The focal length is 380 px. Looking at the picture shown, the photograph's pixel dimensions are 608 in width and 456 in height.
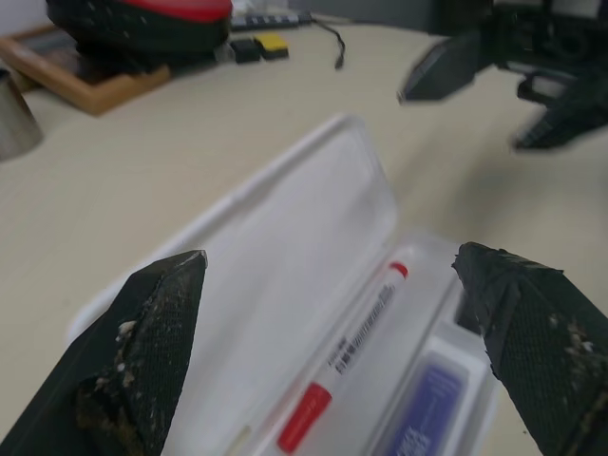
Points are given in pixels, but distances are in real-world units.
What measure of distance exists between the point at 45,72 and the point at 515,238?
1.705ft

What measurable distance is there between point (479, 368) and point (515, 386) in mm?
146

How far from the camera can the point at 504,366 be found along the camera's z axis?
0.262 feet

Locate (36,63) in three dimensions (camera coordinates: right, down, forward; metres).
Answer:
(-0.315, -0.197, 0.435)

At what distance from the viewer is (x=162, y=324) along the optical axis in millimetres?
73

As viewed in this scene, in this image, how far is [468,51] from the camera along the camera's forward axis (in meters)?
0.174

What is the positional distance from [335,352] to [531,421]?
0.148m

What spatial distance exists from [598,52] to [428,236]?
15.1 cm

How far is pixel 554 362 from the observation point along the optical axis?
6.6 cm

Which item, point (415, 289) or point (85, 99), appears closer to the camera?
point (415, 289)

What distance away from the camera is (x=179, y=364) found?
79mm

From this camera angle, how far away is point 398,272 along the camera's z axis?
10.00 inches

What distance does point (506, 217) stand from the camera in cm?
29.1

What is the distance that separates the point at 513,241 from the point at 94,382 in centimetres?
28.4

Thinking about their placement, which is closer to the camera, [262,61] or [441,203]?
[441,203]

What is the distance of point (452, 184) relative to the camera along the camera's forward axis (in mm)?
321

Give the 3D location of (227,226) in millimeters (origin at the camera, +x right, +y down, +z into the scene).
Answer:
(-35, -1, 172)

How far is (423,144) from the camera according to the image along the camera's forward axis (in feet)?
1.205

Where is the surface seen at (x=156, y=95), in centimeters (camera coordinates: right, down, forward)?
(-18.5, -16.8, 46.6)

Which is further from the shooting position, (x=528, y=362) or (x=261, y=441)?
(x=261, y=441)

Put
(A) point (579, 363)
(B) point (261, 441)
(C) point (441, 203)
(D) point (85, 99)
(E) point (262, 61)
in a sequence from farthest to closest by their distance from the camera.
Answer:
(E) point (262, 61) → (D) point (85, 99) → (C) point (441, 203) → (B) point (261, 441) → (A) point (579, 363)

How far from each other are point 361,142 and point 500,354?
0.593 feet

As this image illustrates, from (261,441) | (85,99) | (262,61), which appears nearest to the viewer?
(261,441)
